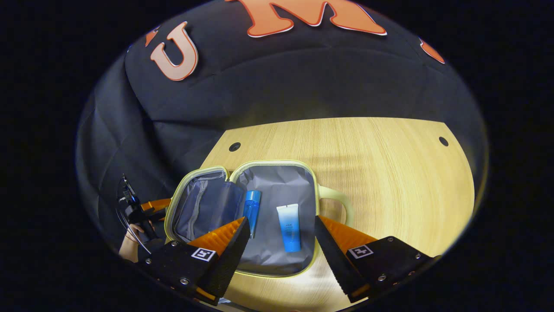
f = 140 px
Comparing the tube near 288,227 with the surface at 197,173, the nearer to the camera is the tube near 288,227.
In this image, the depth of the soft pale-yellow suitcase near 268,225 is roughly 0.284 m.
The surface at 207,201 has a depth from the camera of 0.356 m.
